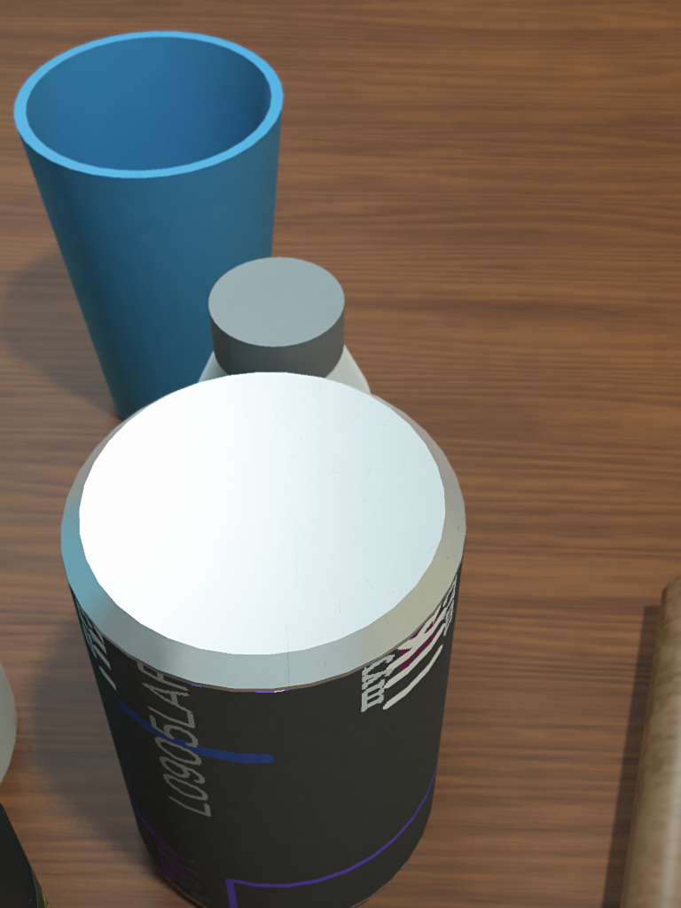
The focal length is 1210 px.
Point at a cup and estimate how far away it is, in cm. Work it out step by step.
Pixel: (155, 219)
Edge pixels: (60, 247), (276, 171)
Span in the image = sqrt((276 - 60)^2 + (247 - 171)^2) = 229 px
Physical span ≈ 6.3 cm
Depth = focal length * physical span / span in the image = 1210 * 6.3 / 229 = 33.3 cm
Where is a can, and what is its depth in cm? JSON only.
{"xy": [270, 631], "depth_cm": 20.0}
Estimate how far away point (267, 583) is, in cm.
20.7
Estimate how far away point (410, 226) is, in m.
0.451
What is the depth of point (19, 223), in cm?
45.2
